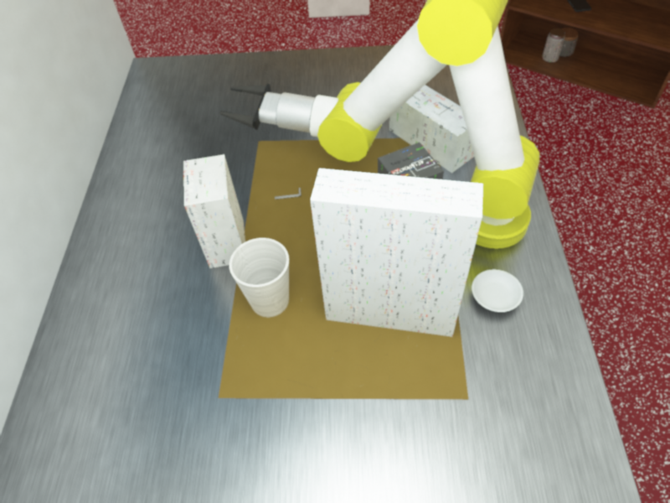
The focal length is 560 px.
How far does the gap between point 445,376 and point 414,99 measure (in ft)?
1.761

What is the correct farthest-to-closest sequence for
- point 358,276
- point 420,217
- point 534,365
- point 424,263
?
point 534,365
point 358,276
point 424,263
point 420,217

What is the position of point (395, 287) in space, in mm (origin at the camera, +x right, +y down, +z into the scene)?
(86, 52, 792)

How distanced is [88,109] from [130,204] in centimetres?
22.5

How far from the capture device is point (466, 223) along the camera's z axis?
2.145 ft

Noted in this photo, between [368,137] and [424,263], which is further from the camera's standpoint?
[368,137]

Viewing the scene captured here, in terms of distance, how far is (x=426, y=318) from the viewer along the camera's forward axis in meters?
0.843

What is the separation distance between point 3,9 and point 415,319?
31.35 inches

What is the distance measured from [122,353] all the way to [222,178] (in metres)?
0.322

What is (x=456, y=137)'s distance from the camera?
1.013 meters

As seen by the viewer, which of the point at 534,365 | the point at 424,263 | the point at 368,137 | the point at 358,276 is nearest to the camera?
the point at 424,263

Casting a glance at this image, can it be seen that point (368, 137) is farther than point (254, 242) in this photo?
Yes

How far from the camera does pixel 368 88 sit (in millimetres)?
877

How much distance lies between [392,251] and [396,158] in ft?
0.538

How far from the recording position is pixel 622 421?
153.5 centimetres

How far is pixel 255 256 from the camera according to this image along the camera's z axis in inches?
35.02

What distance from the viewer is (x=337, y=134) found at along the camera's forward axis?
962mm

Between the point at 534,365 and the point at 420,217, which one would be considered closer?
the point at 420,217

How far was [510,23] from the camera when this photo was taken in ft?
8.013

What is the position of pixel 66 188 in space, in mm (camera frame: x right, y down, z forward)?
(-497, -117, 1031)

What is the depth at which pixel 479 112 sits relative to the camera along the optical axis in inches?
31.14

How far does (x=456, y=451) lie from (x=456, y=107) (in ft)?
2.032

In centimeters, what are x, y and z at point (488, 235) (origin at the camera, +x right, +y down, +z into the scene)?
(26.1, -2.8, 94.7)
